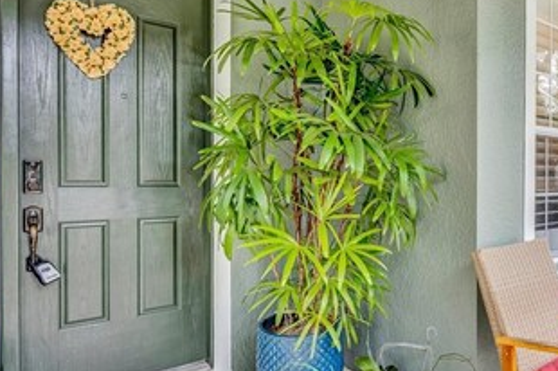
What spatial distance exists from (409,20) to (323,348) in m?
1.62

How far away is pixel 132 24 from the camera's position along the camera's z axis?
261cm

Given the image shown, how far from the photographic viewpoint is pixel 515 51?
223cm

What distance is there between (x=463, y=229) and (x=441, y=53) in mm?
862

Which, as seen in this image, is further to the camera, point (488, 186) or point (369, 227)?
point (369, 227)

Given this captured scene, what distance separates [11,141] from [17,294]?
66cm

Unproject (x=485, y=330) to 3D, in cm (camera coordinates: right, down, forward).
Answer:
(96, 67, 213)

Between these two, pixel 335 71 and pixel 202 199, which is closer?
pixel 335 71

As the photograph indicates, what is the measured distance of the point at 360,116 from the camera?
7.44 ft

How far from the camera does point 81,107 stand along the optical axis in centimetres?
255

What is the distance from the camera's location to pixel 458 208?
86.2 inches

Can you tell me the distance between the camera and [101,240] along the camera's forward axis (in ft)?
8.57

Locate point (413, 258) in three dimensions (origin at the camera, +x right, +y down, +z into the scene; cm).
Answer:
(70, 38, 245)

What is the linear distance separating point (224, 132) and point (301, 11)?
1252 millimetres

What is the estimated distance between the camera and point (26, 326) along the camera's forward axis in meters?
2.46

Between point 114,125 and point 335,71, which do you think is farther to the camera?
point 114,125

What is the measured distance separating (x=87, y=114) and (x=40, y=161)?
29 centimetres

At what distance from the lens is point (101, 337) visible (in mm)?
2623

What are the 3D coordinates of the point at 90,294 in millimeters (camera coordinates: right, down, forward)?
(-852, 518, 2595)

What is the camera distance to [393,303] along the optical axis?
8.43 ft

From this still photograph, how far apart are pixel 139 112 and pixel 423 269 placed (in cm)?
163
